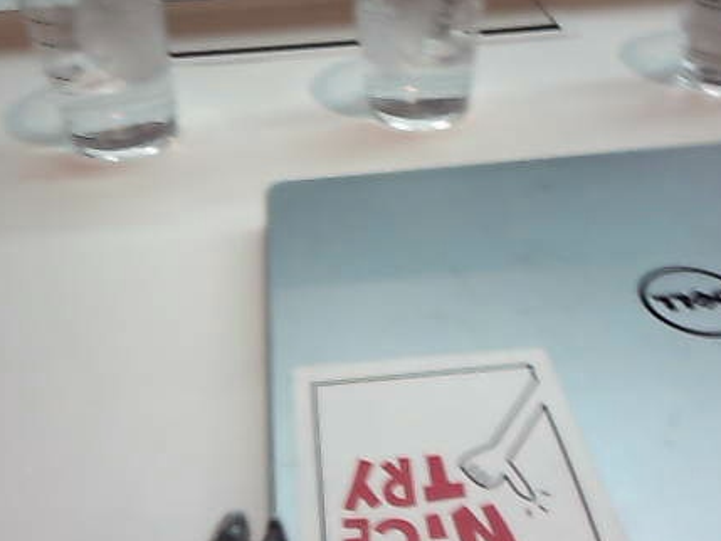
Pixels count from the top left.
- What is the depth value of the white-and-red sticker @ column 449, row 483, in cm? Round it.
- Roughly 23 centimeters
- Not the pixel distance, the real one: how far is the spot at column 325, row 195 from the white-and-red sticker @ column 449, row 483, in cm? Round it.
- Roughly 17 centimeters
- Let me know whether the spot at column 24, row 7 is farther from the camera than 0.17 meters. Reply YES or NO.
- YES
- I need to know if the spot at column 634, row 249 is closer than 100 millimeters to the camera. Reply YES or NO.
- NO
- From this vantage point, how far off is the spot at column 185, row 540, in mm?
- Roughly 241 millimeters
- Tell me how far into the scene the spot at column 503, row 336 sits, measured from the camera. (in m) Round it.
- Roughly 0.28 meters
